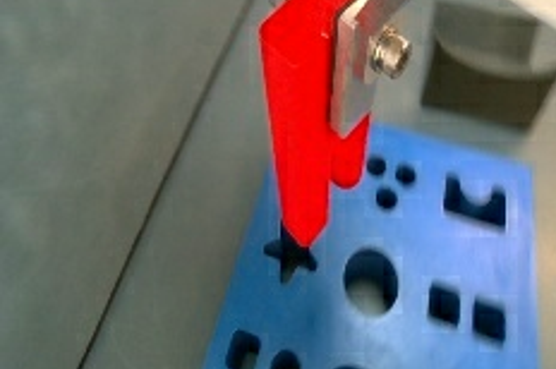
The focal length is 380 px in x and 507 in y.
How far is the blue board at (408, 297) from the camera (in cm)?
29.1
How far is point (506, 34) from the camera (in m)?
0.442
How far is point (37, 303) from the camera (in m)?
0.305
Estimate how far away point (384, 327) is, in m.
0.278
